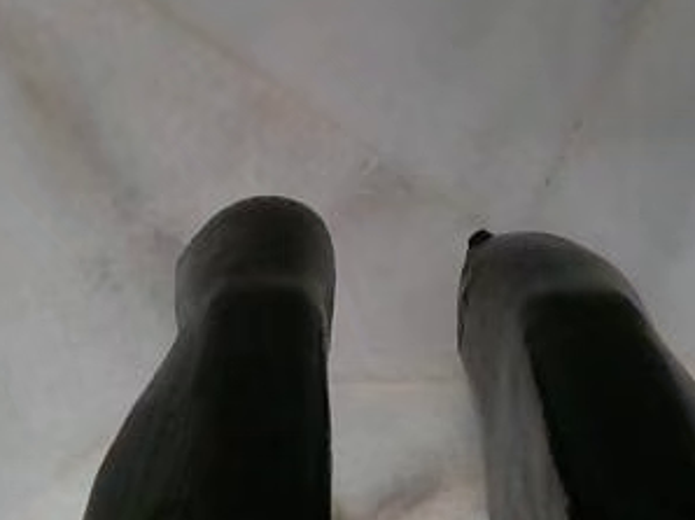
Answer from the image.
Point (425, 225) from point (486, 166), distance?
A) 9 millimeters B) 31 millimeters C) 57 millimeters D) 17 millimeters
C

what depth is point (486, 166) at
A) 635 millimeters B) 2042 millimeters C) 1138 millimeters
A

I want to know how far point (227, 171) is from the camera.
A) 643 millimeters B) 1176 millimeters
A

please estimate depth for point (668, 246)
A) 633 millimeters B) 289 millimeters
A

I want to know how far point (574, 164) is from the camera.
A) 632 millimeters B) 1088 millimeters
A

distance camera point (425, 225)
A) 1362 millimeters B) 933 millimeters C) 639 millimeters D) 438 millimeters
C

